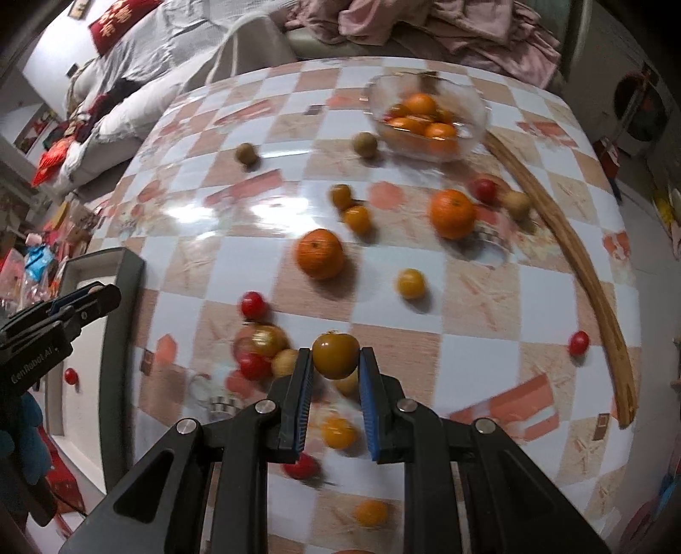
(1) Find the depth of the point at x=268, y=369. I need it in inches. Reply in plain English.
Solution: The estimated depth of the point at x=268, y=369 from the camera is 7.0 inches.
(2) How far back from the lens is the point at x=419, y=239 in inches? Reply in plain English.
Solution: The distance from the camera to the point at x=419, y=239 is 7.8 inches.
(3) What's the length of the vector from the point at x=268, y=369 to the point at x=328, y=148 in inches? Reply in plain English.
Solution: A straight line from the point at x=268, y=369 to the point at x=328, y=148 would be 8.6 inches long.
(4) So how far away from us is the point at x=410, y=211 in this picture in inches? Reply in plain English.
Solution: The distance from the camera to the point at x=410, y=211 comes out to 8.1 inches.
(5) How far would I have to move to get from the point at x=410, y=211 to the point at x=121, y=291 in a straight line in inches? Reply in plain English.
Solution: The distance separating the point at x=410, y=211 and the point at x=121, y=291 is roughly 11.8 inches.
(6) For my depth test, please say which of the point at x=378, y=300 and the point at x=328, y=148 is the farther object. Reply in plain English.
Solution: As for the point at x=378, y=300 and the point at x=328, y=148, the farther away is the point at x=328, y=148.
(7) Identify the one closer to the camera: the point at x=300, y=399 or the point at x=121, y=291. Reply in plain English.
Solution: Of the point at x=300, y=399 and the point at x=121, y=291, nearest the camera position is the point at x=300, y=399.
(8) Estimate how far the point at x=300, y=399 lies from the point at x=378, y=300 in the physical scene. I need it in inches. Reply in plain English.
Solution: The distance separating the point at x=378, y=300 and the point at x=300, y=399 is roughly 4.7 inches.
